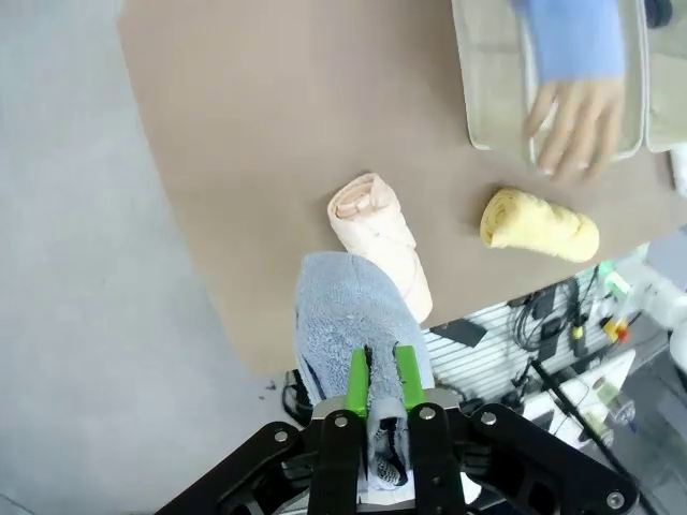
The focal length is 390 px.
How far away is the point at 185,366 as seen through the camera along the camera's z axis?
168.7 centimetres

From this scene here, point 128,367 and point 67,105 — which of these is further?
point 128,367

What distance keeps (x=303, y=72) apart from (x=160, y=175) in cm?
21.2

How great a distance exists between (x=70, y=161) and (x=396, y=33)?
1.278 meters

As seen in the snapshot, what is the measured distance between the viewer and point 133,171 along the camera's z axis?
4.011 ft

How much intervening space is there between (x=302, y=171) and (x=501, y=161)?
11.48 inches

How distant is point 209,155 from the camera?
438 millimetres

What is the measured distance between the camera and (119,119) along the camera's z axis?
1122 millimetres

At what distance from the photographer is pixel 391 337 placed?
0.161 meters

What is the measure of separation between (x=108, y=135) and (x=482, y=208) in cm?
122.9

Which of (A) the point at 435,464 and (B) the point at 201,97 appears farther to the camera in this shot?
(B) the point at 201,97

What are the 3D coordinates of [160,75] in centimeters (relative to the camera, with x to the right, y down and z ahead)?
(-20.9, -21.5, 37.7)

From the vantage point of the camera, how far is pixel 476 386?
39.64 inches

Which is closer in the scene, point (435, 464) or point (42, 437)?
point (435, 464)

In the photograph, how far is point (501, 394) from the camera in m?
1.051

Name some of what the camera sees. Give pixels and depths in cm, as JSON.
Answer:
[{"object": "bin", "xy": [488, 107], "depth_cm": 42.2}, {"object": "lavender-blue towel", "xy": [349, 311], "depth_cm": 17.8}]

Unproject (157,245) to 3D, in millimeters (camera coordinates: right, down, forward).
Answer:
(-710, -68, 1378)

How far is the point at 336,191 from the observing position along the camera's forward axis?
19.62 inches
